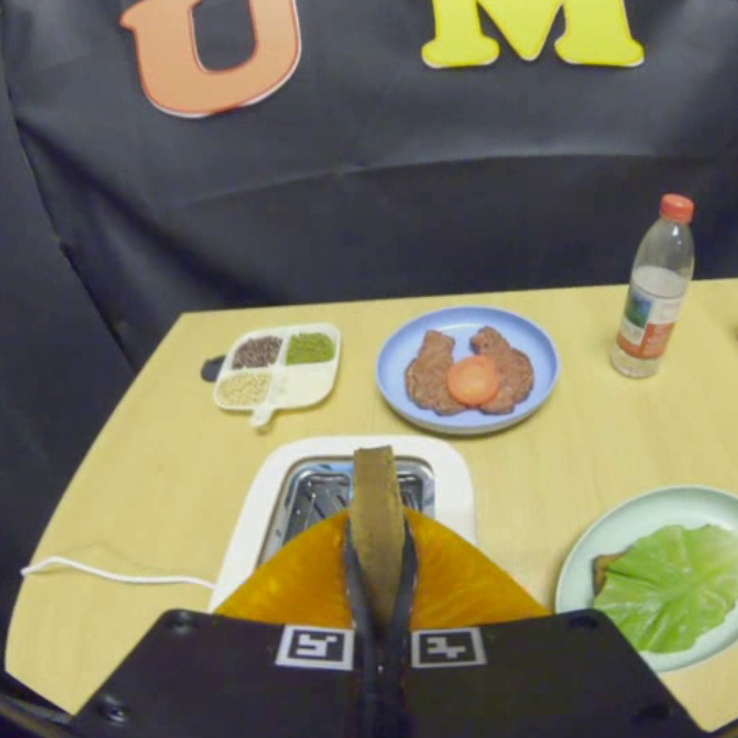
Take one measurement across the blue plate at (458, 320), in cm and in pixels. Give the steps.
True size ≈ 20.2 cm
Edges: (377, 370), (557, 370)
Apparent size = 557 - 377 = 180 px
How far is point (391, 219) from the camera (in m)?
0.684
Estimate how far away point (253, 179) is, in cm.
64.0
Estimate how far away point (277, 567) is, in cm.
9.6
